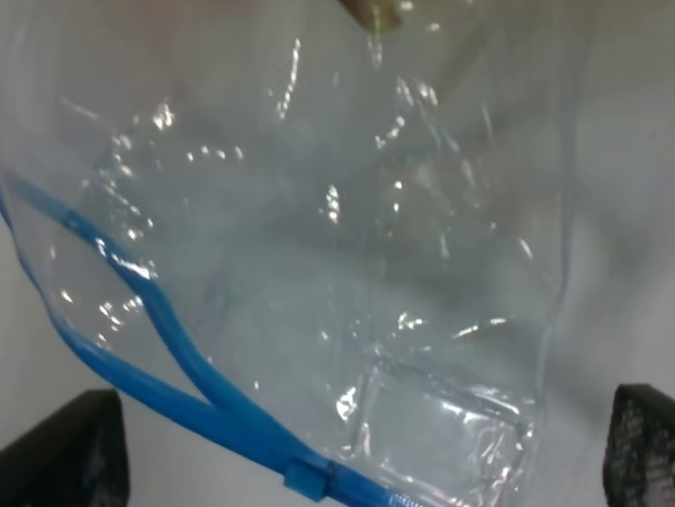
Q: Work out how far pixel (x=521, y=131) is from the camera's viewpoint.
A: approx. 16.8 centimetres
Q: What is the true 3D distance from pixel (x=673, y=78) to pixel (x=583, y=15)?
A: approx. 2.6 centimetres
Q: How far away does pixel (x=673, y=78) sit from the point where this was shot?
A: approx. 13.6 centimetres
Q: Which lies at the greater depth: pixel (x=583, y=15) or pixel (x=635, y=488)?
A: pixel (x=583, y=15)
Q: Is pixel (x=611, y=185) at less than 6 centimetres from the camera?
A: no
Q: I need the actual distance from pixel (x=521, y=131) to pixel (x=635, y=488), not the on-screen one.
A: approx. 9.0 centimetres
